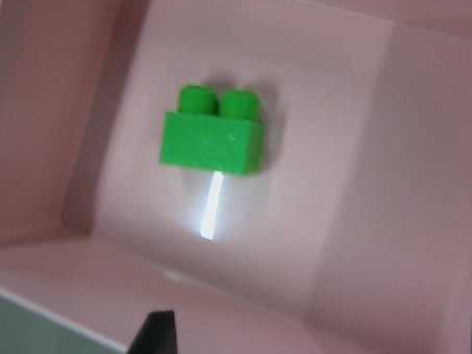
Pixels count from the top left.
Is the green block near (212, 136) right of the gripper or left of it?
left

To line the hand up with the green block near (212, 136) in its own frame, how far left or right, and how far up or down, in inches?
2.4 in to the left and 1.7 in up

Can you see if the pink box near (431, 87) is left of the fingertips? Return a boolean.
false

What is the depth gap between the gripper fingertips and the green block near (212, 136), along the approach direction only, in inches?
about 6.7 in

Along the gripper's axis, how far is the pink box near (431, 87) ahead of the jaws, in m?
about 0.173 m

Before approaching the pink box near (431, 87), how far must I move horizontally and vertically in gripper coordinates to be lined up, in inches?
3.3 in to the right and 3.0 in up

